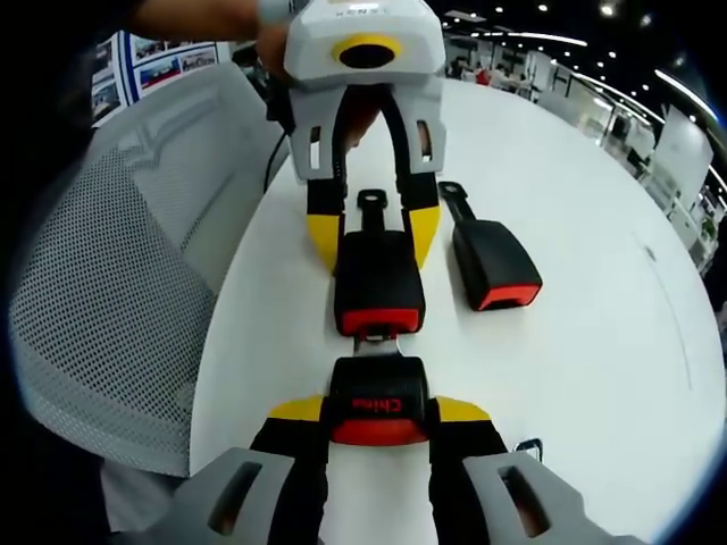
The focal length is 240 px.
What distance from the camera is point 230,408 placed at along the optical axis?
0.121 meters

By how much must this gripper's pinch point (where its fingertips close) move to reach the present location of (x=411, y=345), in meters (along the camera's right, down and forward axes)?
(0.022, -0.021, 0.022)

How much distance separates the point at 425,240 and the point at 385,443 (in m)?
0.131

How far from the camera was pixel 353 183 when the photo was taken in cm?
25.1

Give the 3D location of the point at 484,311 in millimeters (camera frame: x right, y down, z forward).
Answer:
(82, 22, 159)

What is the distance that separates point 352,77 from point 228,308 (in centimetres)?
17.8

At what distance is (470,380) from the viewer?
132mm

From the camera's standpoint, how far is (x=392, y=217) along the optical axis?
21.7 centimetres

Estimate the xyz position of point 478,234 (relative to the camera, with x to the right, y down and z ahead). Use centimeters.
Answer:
(8.1, -3.5, 16.7)

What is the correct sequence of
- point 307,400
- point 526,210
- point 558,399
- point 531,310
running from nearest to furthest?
point 307,400 < point 558,399 < point 531,310 < point 526,210

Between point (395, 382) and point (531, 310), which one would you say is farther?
point (531, 310)

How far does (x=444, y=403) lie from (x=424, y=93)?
0.162 m

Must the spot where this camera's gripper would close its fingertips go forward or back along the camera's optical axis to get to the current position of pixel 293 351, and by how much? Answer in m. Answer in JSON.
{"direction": "forward", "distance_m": 0.020}

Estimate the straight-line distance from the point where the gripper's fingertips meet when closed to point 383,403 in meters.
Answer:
0.024

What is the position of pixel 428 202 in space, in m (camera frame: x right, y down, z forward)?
(0.039, -0.053, 0.153)

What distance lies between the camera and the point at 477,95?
684 millimetres

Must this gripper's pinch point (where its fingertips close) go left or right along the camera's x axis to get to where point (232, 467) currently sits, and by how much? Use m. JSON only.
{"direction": "left", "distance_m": 0.045}

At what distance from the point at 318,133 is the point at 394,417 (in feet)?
0.523

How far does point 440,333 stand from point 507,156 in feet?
1.138

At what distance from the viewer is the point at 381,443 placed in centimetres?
9.7

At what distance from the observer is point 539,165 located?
1.027 ft

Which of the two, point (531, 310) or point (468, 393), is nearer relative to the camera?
point (468, 393)

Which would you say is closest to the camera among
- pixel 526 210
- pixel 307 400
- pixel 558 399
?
pixel 307 400

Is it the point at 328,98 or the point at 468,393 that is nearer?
the point at 328,98

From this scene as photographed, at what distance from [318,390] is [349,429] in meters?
0.041

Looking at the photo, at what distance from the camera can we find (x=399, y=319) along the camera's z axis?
0.137m

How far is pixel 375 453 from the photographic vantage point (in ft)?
0.361
